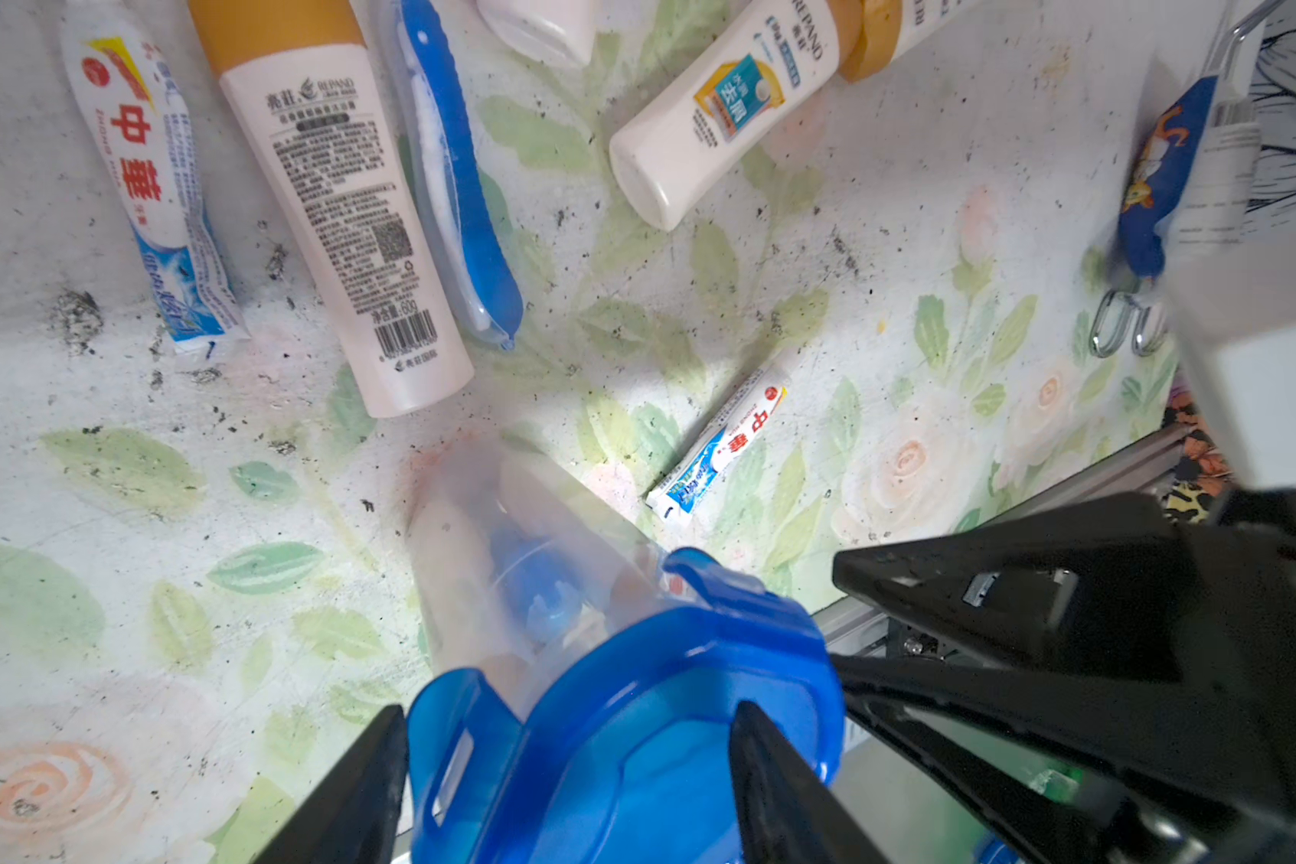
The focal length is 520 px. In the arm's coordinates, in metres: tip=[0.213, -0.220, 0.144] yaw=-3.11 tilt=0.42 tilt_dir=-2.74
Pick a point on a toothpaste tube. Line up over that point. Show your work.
Toothpaste tube: at (124, 87)
Where the gripper would land: (575, 736)
Error right in the image: about -0.079 m
Error up in the image: about 0.120 m
Image right, in the arm's axes = (cos(yaw), sin(yaw)) = (cos(-3.11), sin(-3.11)) = (-1.000, -0.032)
Image up, in the arm's axes = (-sin(yaw), cos(yaw)) = (0.032, -1.000)
Move = error right * image right + error up * image up = -0.079 * (-1.000, -0.032) + 0.120 * (0.032, -1.000) = (0.083, -0.117) m
New position = tip + move = (0.213, -0.220) + (0.083, -0.117) = (0.296, -0.337) m
Distance to move = sqrt(0.083^2 + (-0.117)^2) = 0.143 m
Lined up before moving (within 0.02 m)? 0.143 >= 0.02, so no
